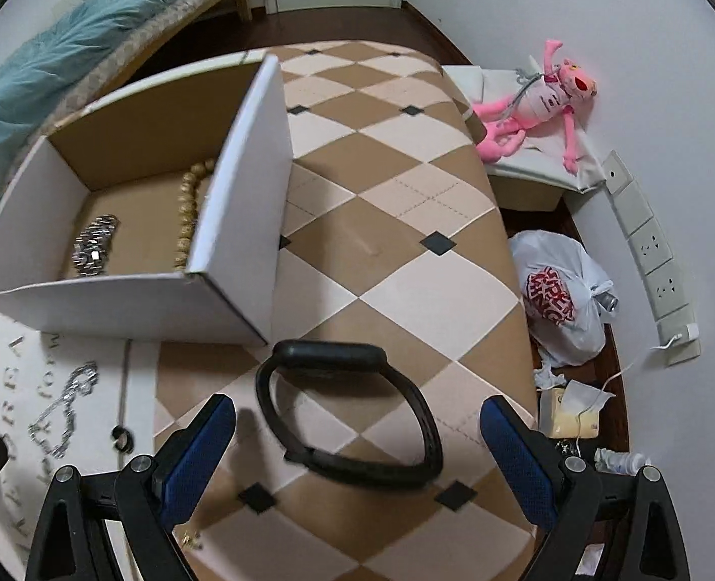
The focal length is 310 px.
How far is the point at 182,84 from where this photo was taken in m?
0.116

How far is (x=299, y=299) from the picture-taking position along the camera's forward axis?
13.9 cm

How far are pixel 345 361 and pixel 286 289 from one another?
0.056 m

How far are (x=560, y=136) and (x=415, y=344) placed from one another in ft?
2.411

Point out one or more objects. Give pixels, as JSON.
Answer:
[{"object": "wooden bead strand", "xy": [190, 210]}, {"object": "black band", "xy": [349, 417]}, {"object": "silver bracelet", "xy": [95, 245]}]

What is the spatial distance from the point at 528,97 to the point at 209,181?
27.61 inches

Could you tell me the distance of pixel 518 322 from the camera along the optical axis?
0.138 meters

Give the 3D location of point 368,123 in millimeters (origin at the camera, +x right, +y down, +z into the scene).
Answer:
(7, -115, 193)

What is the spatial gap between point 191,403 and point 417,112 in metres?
0.231

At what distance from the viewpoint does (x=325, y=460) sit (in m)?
0.105

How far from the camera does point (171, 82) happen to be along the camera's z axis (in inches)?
4.45

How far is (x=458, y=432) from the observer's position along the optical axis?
11.7 cm

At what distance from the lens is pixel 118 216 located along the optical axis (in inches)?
6.23

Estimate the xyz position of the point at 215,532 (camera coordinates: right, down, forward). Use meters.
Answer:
(-0.062, 0.104, 0.094)

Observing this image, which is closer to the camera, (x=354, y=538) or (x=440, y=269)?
(x=354, y=538)

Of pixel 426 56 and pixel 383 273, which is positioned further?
pixel 426 56

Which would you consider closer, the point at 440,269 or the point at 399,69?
the point at 440,269

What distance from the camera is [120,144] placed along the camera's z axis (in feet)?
0.458
